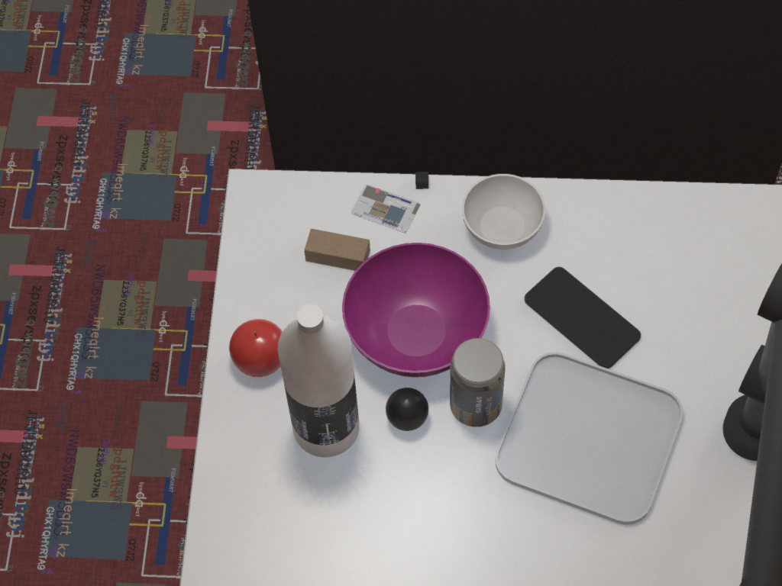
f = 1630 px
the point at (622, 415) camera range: 7.0 feet
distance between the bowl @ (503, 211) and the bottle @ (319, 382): 1.6 feet
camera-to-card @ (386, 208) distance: 7.6 feet
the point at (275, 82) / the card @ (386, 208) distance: 1.8 feet
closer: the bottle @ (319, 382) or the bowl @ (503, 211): the bottle
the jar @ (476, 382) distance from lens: 6.7 feet
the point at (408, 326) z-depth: 7.3 feet
